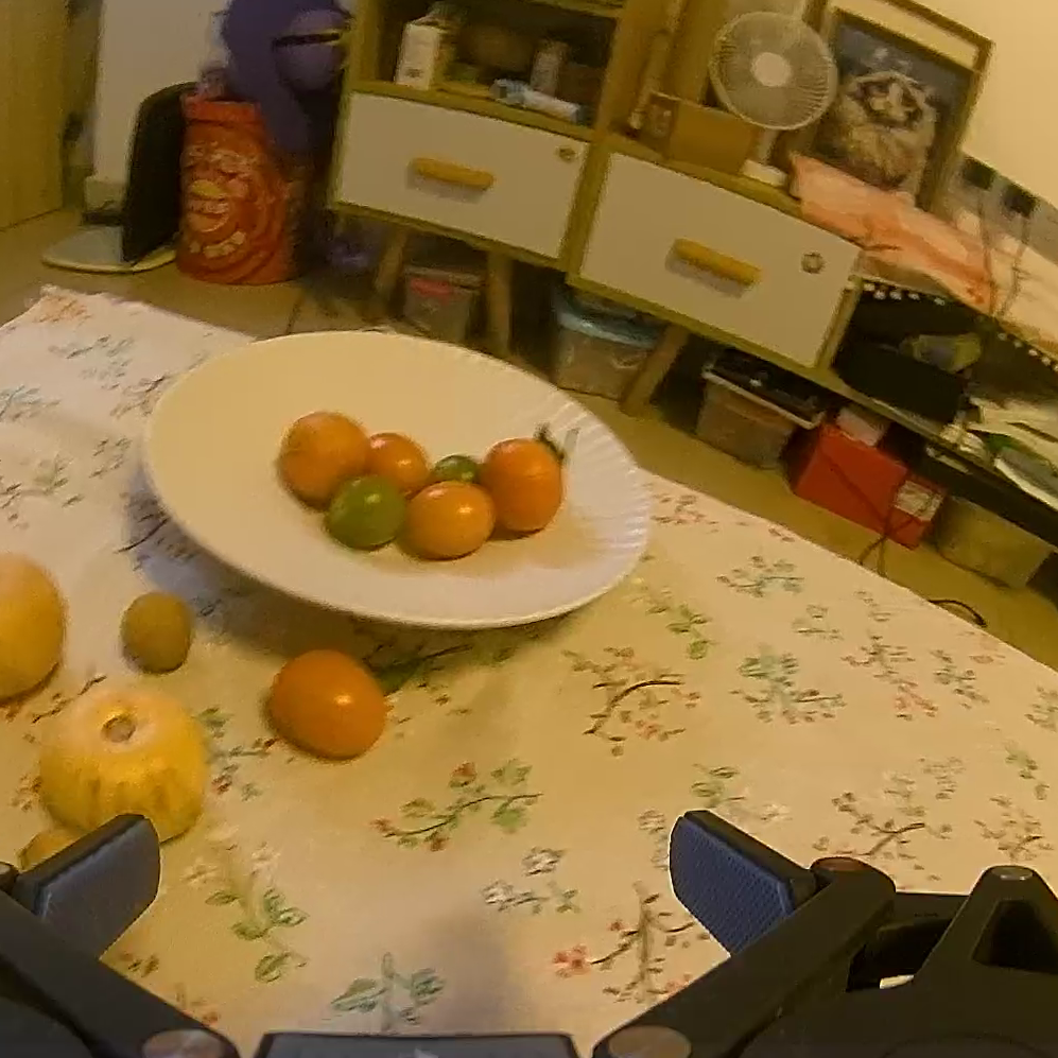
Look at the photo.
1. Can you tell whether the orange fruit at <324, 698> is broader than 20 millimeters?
Yep
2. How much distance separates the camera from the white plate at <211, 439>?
~32.5 centimeters
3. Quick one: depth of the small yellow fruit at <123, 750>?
~20.7 centimeters
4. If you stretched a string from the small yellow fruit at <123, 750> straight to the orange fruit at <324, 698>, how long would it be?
~6.9 centimeters
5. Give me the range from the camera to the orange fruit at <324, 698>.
~25.1 centimeters
